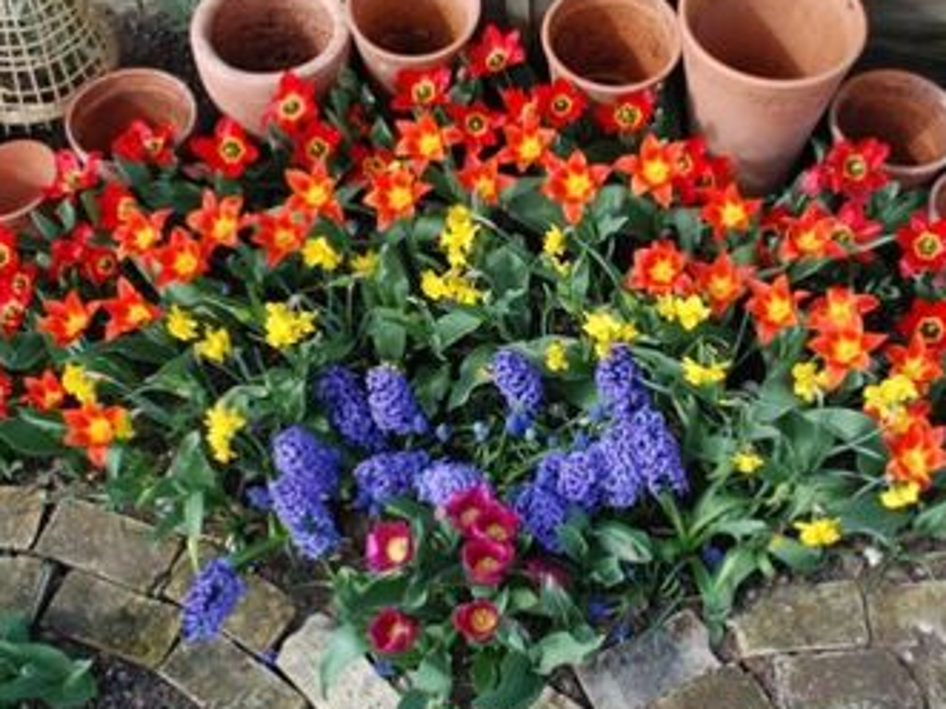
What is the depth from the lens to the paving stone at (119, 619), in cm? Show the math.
Edge pixels: (53, 596), (174, 643)
True size across the view ≈ 26.1 cm
Apparent size = √((174 − 53)² + (643 − 596)²) = 130 px
Focal length ≈ 1380 px
Distance = focal length × true size / apparent size = 1380 × 26.1 / 130 = 277.1 cm
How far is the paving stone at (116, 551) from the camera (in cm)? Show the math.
Edge pixels: (47, 521), (169, 568)
True size across the view ≈ 26.8 cm
Apparent size = √((169 − 47)² + (568 − 521)²) = 131 px
Distance = focal length × true size / apparent size = 1380 × 26.8 / 131 = 282.3 cm
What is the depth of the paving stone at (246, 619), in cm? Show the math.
Edge pixels: (175, 563), (285, 631)
True size across the view ≈ 25.9 cm
Apparent size = √((285 − 175)² + (631 − 563)²) = 129 px
Distance = focal length × true size / apparent size = 1380 × 25.9 / 129 = 277.1 cm
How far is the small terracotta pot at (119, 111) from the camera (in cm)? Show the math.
Edge pixels: (63, 120), (196, 99)
True size across the view ≈ 31.2 cm
Apparent size = √((196 − 63)² + (120 − 99)²) = 135 px
Distance = focal length × true size / apparent size = 1380 × 31.2 / 135 = 318.9 cm
